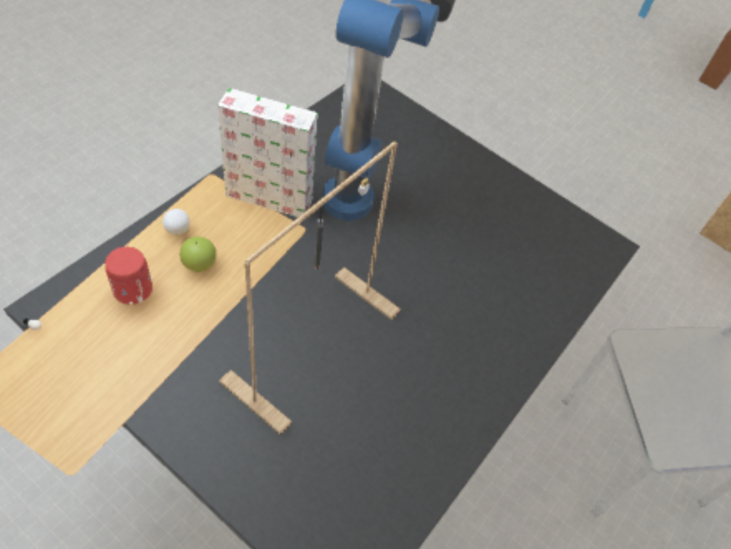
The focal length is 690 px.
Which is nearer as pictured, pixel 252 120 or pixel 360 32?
pixel 360 32

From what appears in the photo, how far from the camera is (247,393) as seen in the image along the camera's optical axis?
1350mm

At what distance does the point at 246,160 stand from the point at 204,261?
0.237 m

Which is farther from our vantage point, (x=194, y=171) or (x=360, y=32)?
(x=194, y=171)

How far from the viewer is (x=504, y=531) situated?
2168mm

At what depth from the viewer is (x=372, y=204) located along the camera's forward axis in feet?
5.387

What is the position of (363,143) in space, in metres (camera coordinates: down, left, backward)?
(-0.279, 0.004, -1.459)

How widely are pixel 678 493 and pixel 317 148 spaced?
5.445 feet

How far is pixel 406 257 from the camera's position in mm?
1584

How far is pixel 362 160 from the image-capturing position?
1478 millimetres

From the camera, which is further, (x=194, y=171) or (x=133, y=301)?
(x=194, y=171)

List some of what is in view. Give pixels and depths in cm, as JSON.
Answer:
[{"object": "jar", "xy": [128, 276], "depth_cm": 136.7}, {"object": "box", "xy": [267, 151], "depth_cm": 147.0}]

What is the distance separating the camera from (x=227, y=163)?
153.6cm

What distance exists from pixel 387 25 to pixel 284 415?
742mm

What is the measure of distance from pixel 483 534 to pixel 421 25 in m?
1.525

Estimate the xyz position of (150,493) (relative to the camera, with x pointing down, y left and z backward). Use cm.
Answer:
(64.3, 63.4, -214.5)

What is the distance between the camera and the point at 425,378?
4.642ft

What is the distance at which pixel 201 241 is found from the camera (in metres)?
1.471
